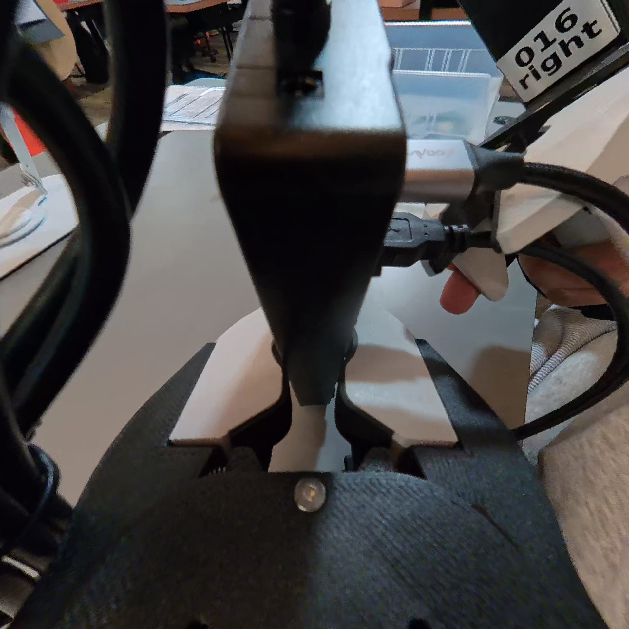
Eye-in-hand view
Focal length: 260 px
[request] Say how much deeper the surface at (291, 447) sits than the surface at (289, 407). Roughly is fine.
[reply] 9 centimeters
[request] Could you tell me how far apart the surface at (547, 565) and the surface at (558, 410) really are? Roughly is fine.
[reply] 12 centimeters
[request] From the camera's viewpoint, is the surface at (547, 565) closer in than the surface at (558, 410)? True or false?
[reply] true
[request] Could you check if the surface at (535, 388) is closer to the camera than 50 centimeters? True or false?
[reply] true
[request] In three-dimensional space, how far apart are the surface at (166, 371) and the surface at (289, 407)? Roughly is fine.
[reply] 17 centimeters
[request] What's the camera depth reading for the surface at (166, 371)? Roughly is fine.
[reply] 20 centimeters
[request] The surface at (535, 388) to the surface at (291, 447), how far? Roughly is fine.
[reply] 21 centimeters
